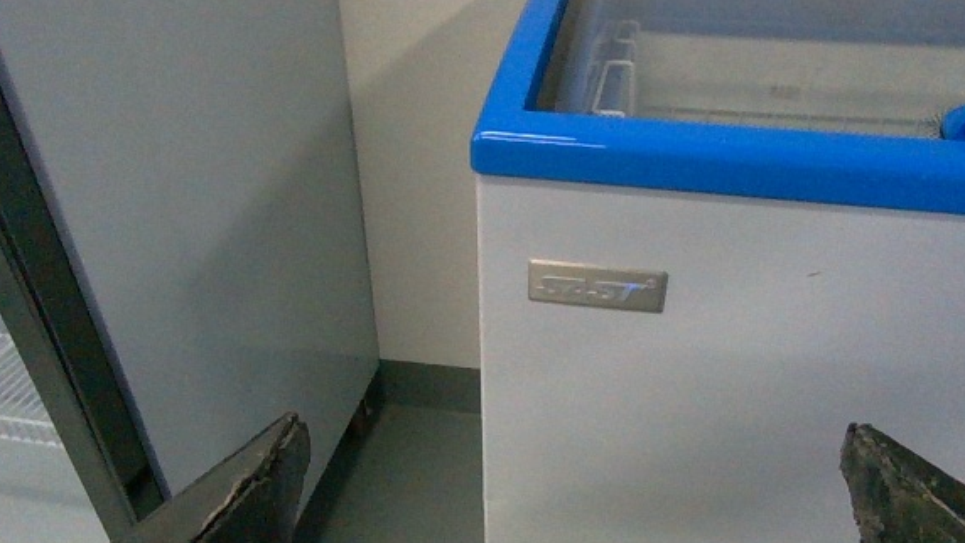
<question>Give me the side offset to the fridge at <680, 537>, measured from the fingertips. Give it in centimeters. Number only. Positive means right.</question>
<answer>+10.1</answer>
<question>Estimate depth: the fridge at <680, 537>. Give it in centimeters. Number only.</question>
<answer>44.1</answer>
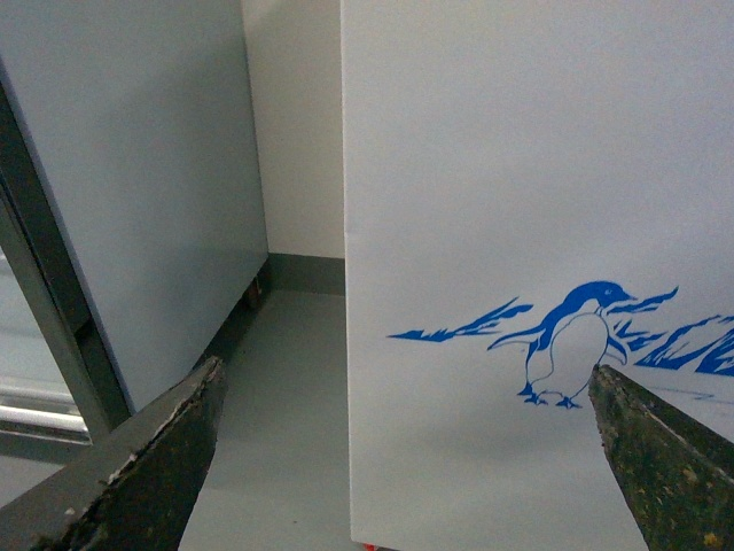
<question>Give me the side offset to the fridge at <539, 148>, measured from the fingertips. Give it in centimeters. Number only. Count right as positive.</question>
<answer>+10.2</answer>
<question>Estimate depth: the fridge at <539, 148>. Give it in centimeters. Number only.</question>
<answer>29.1</answer>
